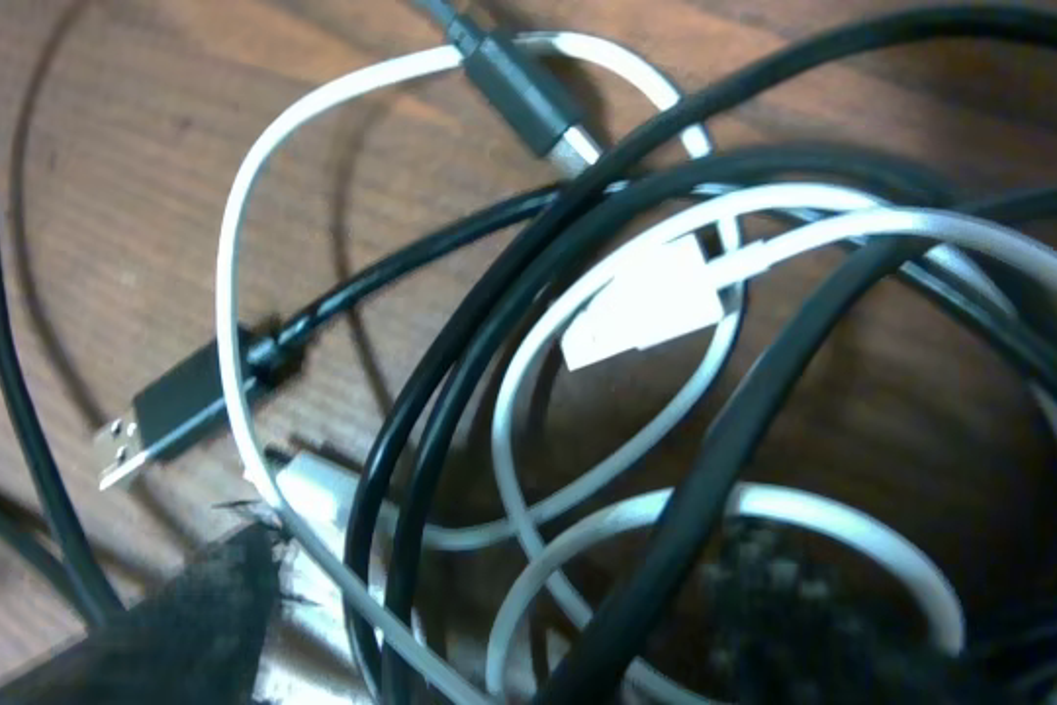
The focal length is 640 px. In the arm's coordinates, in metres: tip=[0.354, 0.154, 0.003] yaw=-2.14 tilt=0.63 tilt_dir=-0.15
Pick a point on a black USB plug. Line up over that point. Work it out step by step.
Black USB plug: pixel (179, 414)
Where the gripper would land: (507, 564)
Gap right in the picture ≈ -0.065 m
Gap up in the picture ≈ 0.026 m
Picture right, in the arm's axes = (cos(yaw), sin(yaw)) = (cos(-2.14), sin(-2.14)) = (-0.539, -0.842)
Picture up, in the arm's axes = (-sin(yaw), cos(yaw)) = (0.842, -0.539)
Move = gap right * picture right + gap up * picture up = -0.065 * (-0.539, -0.842) + 0.026 * (0.842, -0.539) = (0.057, 0.041) m
Target = tip + move = (0.354, 0.154) + (0.057, 0.041) = (0.411, 0.195) m
Distance to move = sqrt(0.057^2 + 0.041^2) = 0.070 m
Lined up already (within 0.02 m)? 0.070 >= 0.02, so no
